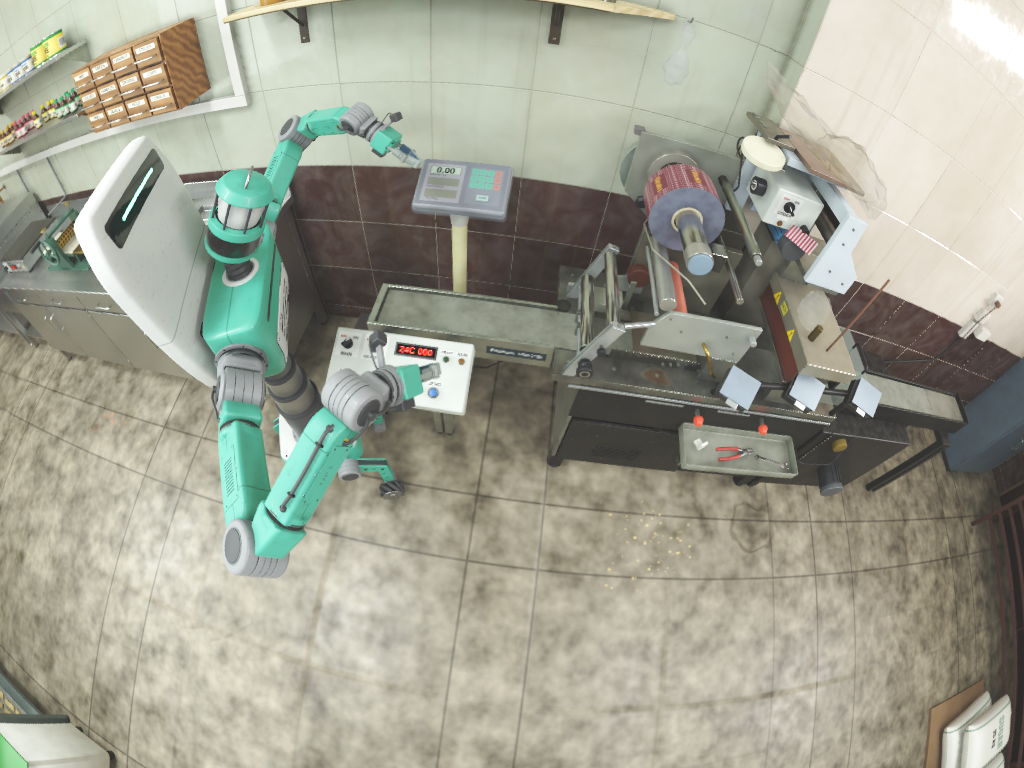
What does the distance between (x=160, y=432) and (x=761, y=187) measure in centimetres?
295.8

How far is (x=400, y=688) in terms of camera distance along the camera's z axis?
1.414 m

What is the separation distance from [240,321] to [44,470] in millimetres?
2617

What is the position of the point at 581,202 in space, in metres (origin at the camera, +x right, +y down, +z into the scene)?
(0.273, -0.712, 1.597)

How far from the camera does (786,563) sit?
1785 millimetres

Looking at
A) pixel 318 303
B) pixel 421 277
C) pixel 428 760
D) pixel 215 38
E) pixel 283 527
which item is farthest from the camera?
pixel 318 303

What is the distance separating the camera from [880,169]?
1.034 metres

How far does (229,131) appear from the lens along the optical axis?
1358 millimetres

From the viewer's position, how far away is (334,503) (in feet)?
5.931

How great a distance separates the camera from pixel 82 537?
1.461 metres

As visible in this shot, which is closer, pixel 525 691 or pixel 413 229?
pixel 525 691

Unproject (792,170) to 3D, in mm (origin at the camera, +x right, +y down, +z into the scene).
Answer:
(930, -708, 1116)

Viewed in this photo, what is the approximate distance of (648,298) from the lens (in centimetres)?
155.3

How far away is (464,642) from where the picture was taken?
1.548 metres

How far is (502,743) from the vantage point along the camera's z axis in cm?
132.3

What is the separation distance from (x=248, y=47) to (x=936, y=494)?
4.631 metres

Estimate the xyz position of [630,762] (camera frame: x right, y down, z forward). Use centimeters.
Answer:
(49.3, 157.4, 128.4)

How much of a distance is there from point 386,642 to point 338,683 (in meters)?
0.286

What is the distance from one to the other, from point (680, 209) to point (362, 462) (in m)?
1.429

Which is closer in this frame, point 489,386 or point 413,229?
point 413,229

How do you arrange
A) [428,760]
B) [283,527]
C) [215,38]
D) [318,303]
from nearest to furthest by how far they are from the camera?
[283,527], [215,38], [428,760], [318,303]

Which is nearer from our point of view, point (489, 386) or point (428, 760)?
point (428, 760)

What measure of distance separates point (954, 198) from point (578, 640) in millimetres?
2425
